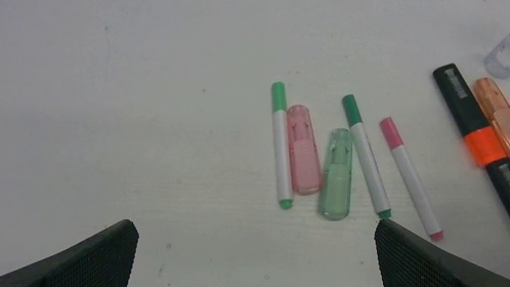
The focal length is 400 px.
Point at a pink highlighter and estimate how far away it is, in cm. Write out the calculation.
Position in the image: (304, 160)
Endpoints: (299, 104), (308, 193)
Apparent size = √((308 − 299)² + (193 − 104)²) = 89 px
Actual size ≈ 8.7 cm
Distance from the camera = focal length × actual size / apparent size = 400 × 8.7 / 89 = 39.1 cm
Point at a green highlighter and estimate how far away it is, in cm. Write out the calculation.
Position in the image: (336, 188)
Endpoints: (333, 220), (339, 129)
Apparent size = √((339 − 333)² + (220 − 129)²) = 91 px
Actual size ≈ 8.7 cm
Distance from the camera = focal length × actual size / apparent size = 400 × 8.7 / 91 = 38.2 cm
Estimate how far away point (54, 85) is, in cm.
39.5
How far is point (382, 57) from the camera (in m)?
0.405
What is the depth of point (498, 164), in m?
0.369
